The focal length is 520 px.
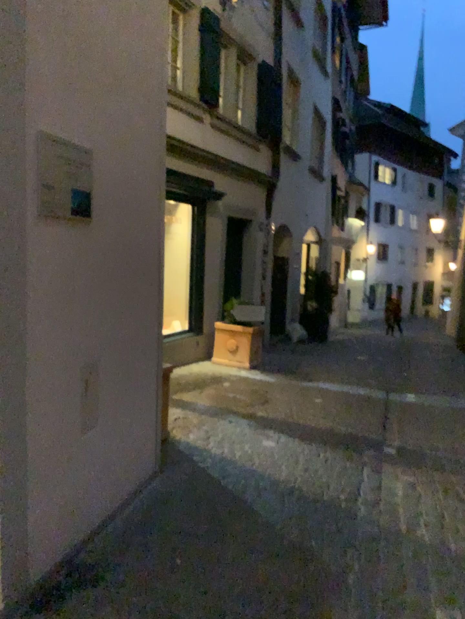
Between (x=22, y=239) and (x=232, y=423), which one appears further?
(x=232, y=423)

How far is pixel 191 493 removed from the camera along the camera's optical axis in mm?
2871

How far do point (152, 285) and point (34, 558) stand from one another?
1350 mm

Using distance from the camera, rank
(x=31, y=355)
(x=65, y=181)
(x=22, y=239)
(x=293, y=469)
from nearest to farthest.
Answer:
(x=22, y=239) < (x=31, y=355) < (x=65, y=181) < (x=293, y=469)

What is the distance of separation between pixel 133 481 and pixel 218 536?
606mm

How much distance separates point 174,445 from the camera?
360 centimetres

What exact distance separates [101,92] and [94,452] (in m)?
1.59

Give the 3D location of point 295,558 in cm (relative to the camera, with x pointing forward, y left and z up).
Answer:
(231, -28, -114)

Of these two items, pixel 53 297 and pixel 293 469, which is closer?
pixel 53 297

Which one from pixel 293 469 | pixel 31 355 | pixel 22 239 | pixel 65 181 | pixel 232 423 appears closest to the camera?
pixel 22 239

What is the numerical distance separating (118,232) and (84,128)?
21.2 inches

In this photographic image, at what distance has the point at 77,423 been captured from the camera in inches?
86.3

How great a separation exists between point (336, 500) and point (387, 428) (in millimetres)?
1551

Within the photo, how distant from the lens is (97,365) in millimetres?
2338

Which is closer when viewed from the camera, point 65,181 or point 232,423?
point 65,181

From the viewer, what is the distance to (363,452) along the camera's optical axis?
3.76m

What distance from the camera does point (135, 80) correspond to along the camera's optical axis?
2535 millimetres

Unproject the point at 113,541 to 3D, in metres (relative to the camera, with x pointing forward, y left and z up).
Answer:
(2.32, 0.52, -1.07)

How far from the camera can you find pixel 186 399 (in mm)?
4727

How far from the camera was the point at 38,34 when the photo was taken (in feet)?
5.81

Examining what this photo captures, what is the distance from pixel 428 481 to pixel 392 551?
98 cm

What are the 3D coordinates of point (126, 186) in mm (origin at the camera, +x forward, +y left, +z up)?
(2549, 518, 572)

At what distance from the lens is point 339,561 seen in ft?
7.60
